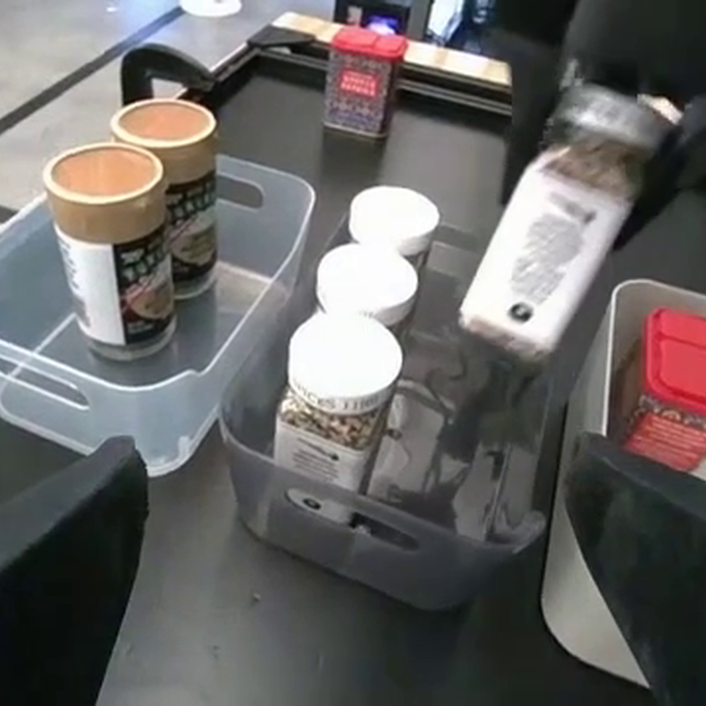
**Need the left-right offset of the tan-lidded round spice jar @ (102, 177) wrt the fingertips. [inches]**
left: 4.4

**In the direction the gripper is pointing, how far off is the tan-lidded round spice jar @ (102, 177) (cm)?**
24.3

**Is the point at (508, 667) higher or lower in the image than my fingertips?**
lower

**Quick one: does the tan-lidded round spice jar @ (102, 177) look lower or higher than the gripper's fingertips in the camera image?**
higher

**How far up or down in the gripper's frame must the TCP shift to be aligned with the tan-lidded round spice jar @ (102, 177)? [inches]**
up: 1.2

